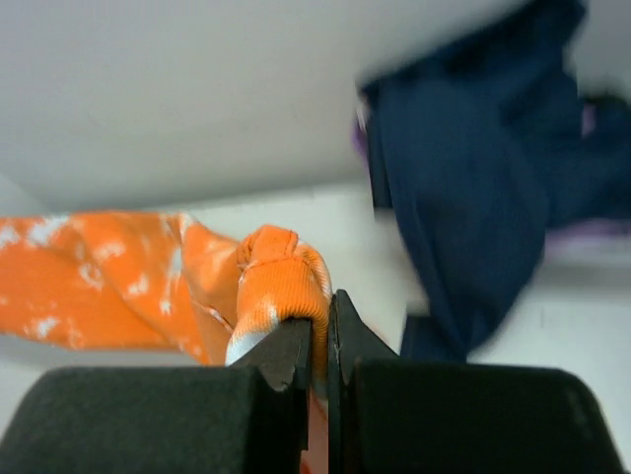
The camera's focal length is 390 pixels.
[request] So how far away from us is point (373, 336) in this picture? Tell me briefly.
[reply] Point (373, 336) sits 97 mm from the camera.
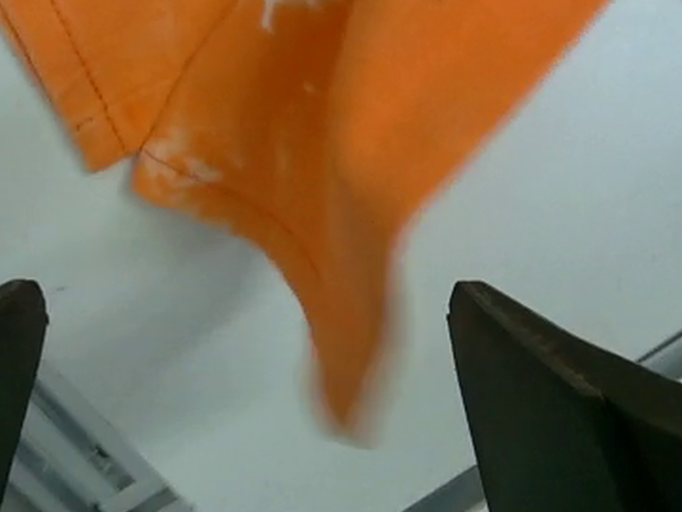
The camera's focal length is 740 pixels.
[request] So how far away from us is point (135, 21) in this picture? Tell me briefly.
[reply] Point (135, 21) sits 215 mm from the camera.
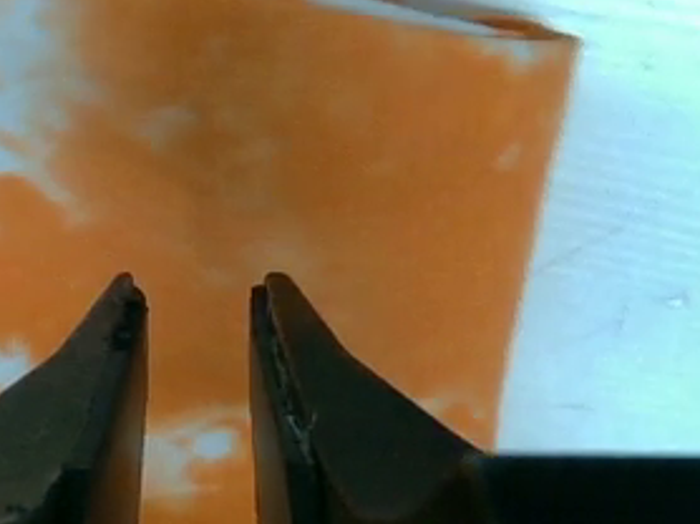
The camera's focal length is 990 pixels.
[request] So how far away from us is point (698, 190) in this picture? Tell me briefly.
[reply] Point (698, 190) sits 226 mm from the camera.
